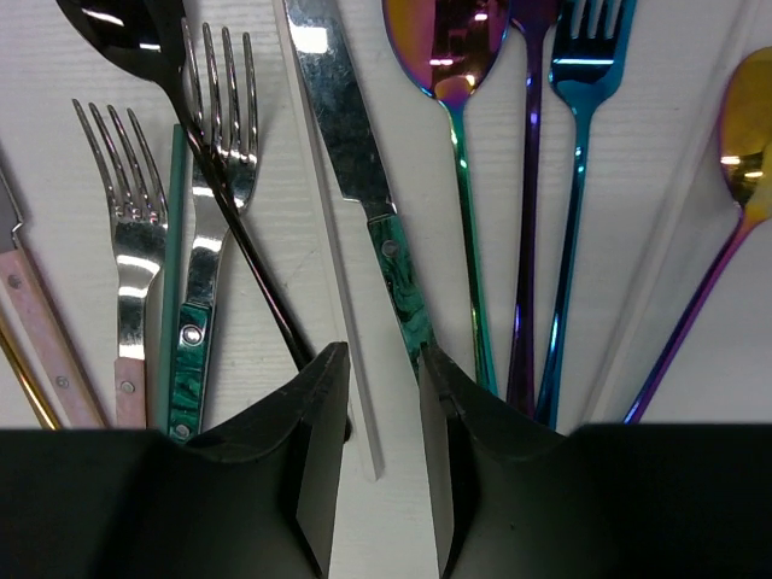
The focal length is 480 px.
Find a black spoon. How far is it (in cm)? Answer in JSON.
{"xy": [138, 35], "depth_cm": 15.2}
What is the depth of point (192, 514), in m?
0.04
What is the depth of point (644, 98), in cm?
15.8
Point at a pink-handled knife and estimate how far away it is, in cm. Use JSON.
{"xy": [25, 286], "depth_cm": 19.0}
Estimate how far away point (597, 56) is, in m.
0.15
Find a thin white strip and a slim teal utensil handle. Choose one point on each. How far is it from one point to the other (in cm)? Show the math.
Thin white strip: pixel (730, 54), depth ≈ 15.3 cm
Slim teal utensil handle: pixel (387, 234), depth ≈ 17.5 cm
Difference in the image plane ≈ 12.4 cm
Depth difference = 17.5 - 15.3 = 2.2 cm
Distance = sqrt(difference in the image plane^2 + depth difference^2) = sqrt(12.4^2 + 2.2^2) = 12.6 cm
